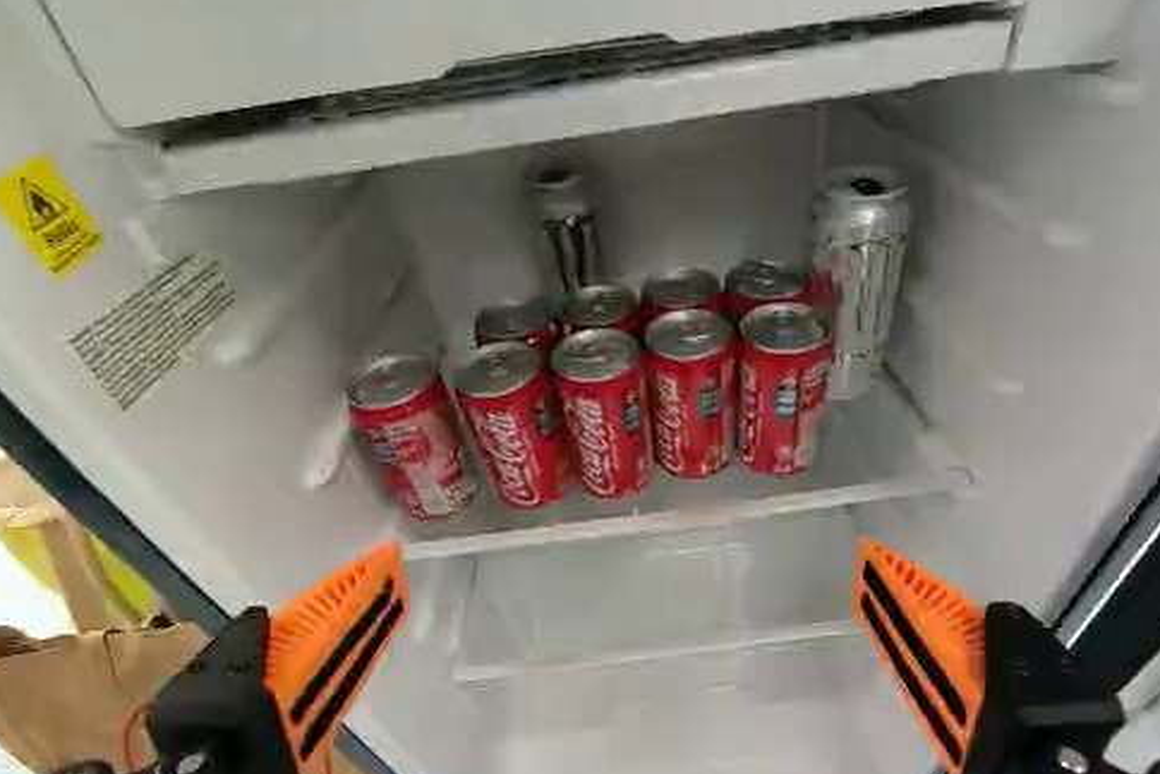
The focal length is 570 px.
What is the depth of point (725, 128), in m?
0.49
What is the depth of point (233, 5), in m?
0.18
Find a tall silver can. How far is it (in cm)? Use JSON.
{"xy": [859, 276], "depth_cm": 36.9}
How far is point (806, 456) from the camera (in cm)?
37.8
